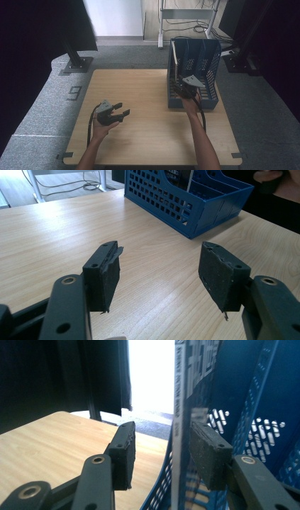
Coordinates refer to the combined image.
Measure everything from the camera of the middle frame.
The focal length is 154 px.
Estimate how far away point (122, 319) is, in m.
0.186
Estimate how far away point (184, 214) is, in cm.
32.6
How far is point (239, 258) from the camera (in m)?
0.310
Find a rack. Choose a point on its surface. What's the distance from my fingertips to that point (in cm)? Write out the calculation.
Where the fingertips would meet: at (164, 263), depth ≈ 11.2 cm
Rack: at (191, 202), depth ≈ 29.8 cm
Ahead = object depth - fingertip depth = 29.8 - 11.2 = 18.6 cm
Right of the fingertips ≈ 7.2 cm
Down from the fingertips ≈ -10.9 cm
Straight-line distance = √(ahead² + right² + down²) = √(18.6² + 7.2² + (-10.9)²) = 22.7 cm
